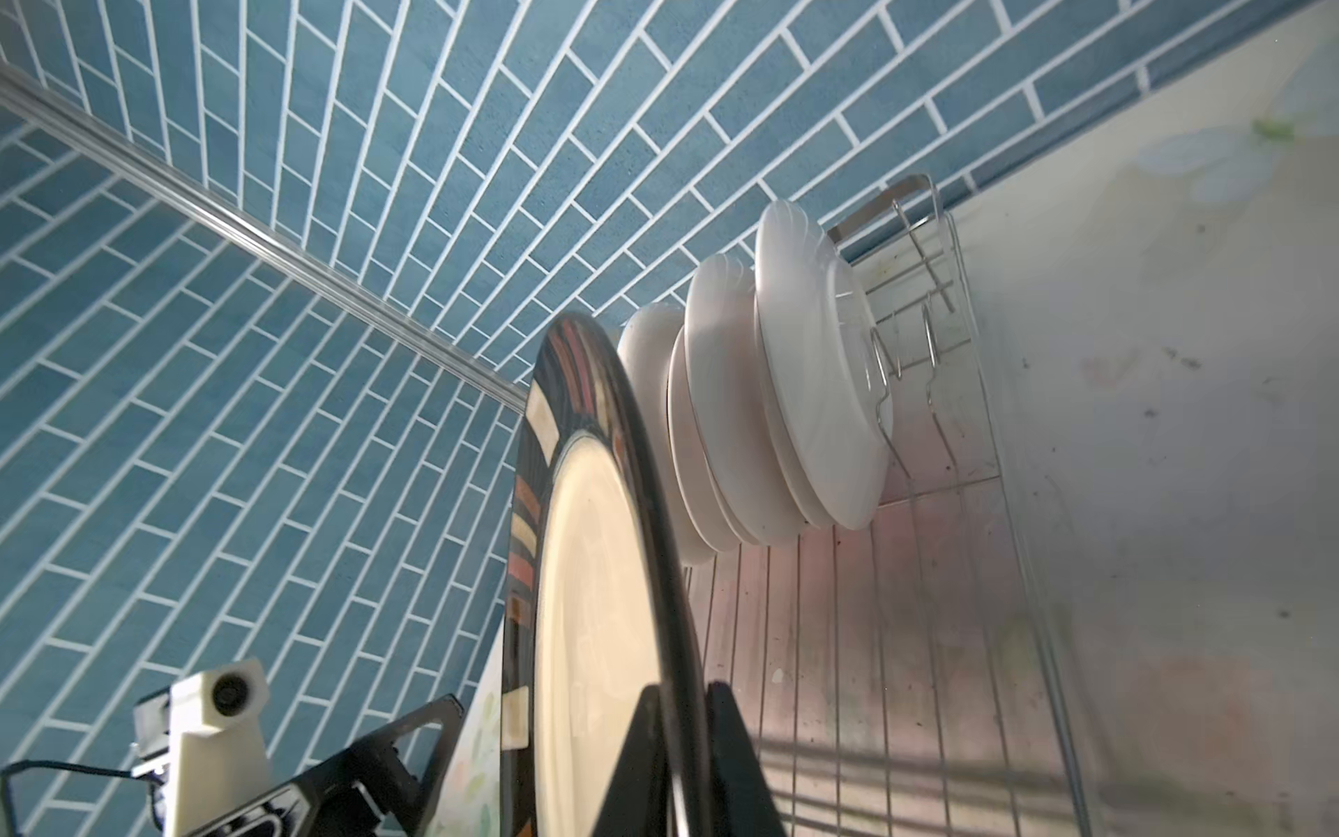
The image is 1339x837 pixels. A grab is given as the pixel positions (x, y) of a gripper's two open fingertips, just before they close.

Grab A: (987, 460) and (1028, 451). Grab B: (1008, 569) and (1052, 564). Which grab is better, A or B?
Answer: B

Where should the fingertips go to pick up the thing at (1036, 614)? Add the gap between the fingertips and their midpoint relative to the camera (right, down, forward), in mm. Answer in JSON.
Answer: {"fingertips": [[1001, 566], [1057, 559]], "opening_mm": 27, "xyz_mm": [202, 67, 274]}

